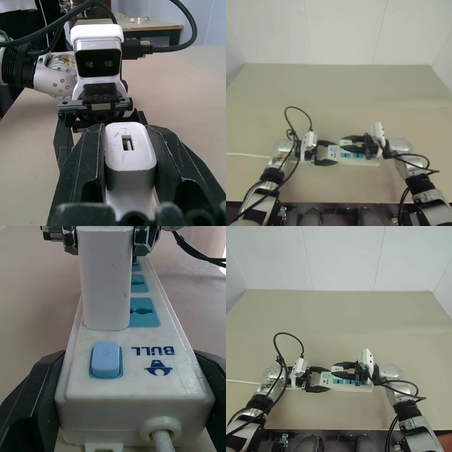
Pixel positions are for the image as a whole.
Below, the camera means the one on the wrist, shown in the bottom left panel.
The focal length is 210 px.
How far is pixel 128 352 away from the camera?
0.091 metres

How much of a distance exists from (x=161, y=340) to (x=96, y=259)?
1.77 inches

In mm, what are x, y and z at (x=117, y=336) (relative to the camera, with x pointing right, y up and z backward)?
(2, 1, -100)

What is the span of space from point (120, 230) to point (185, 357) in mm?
56

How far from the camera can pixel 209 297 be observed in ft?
0.700

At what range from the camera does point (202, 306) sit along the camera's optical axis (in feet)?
0.651

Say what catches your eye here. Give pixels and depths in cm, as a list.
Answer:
- blue switch (105, 360): 8.2 cm
- white charger (105, 272): 8.6 cm

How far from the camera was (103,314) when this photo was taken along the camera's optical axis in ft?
0.323

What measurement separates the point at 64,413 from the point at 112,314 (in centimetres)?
4.8

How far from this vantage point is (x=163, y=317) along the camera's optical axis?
11.5 centimetres

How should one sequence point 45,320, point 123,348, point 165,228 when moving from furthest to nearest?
point 165,228, point 45,320, point 123,348

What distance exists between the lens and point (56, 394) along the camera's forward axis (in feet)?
0.242

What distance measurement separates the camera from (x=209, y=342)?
154 millimetres

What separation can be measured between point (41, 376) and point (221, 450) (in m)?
0.066

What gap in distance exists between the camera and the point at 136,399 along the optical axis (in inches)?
2.88

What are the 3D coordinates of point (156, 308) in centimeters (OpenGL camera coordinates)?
(2.5, 1.8, -12.3)

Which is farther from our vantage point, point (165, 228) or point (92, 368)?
point (165, 228)

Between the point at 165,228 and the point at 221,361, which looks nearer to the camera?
the point at 221,361
